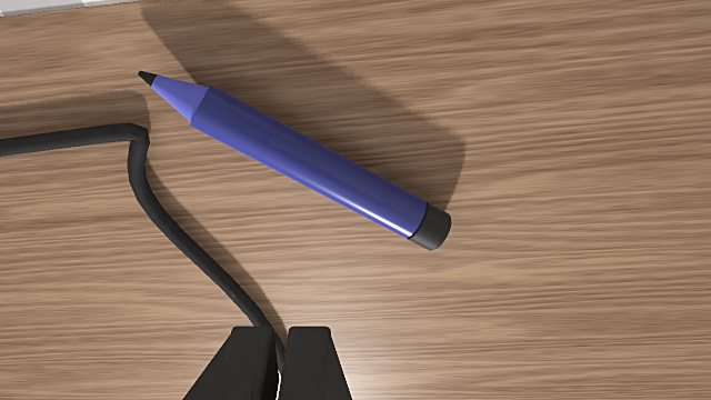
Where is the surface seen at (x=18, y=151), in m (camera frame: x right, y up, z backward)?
(-0.116, 0.017, -0.197)

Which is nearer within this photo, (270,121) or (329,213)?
(270,121)

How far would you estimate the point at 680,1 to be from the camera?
161mm

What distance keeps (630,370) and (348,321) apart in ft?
0.402

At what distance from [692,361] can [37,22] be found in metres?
0.276

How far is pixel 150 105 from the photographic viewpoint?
19.0cm

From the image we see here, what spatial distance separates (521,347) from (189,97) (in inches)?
6.55

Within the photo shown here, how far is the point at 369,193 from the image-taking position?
187mm

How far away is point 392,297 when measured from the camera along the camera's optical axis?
9.07 inches

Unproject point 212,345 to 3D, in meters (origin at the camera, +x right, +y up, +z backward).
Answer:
(-0.063, -0.064, -0.254)

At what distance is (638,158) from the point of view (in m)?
0.189

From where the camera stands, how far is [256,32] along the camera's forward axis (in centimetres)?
17.4

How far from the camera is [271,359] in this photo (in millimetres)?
111

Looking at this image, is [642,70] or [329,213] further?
[329,213]

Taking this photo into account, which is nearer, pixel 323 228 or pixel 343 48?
pixel 343 48

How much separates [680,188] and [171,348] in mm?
215

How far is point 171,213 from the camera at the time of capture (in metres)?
0.215
